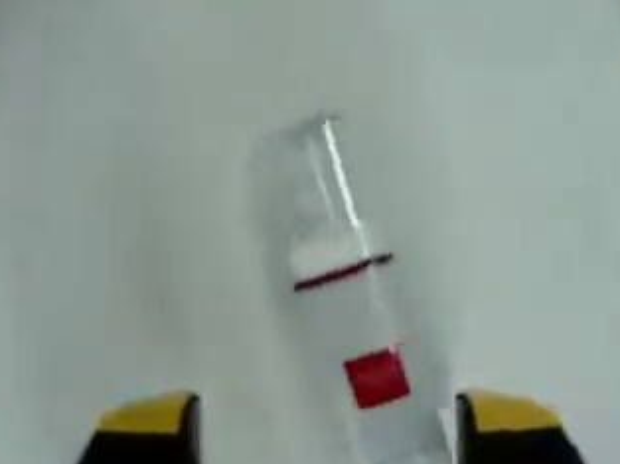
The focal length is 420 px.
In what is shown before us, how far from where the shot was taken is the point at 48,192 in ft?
0.448

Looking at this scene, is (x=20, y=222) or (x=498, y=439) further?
(x=20, y=222)

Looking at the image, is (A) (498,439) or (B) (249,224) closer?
(A) (498,439)

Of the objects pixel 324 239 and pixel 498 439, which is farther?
pixel 324 239

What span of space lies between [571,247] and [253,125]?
12.2 centimetres

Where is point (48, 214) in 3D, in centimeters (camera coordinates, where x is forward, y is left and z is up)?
(13.6, 10.1, 0.6)

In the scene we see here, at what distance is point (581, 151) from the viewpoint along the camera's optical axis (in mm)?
131

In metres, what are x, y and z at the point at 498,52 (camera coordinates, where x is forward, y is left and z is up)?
(0.133, -0.070, 0.067)

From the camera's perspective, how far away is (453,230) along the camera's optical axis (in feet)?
0.431

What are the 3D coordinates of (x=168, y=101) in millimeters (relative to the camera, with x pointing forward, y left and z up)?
(136, 51, 46)

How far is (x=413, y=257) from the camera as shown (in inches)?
5.18

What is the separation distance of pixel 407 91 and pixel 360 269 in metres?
0.063

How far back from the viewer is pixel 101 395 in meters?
0.133

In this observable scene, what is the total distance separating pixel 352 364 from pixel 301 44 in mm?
111

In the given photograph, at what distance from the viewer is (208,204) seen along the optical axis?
0.440ft

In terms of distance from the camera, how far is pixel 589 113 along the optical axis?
13.1 cm

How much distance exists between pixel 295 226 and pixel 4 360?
138mm

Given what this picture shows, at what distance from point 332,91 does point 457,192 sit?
54 millimetres

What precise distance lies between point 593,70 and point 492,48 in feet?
0.159

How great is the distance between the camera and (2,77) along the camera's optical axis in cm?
14.0

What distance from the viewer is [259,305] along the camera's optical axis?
13.2 centimetres
